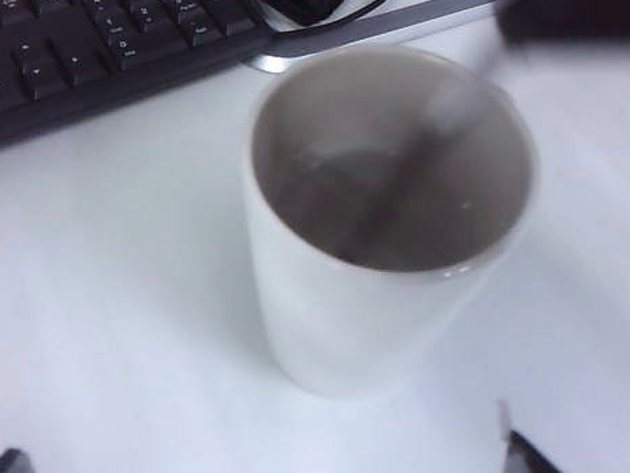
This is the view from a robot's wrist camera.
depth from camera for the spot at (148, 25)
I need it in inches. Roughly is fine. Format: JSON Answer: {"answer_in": 13}
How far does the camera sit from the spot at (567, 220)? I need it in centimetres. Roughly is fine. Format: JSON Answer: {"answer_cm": 32}
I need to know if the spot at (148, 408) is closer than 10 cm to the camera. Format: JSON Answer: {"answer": false}
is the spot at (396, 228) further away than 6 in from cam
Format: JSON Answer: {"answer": true}
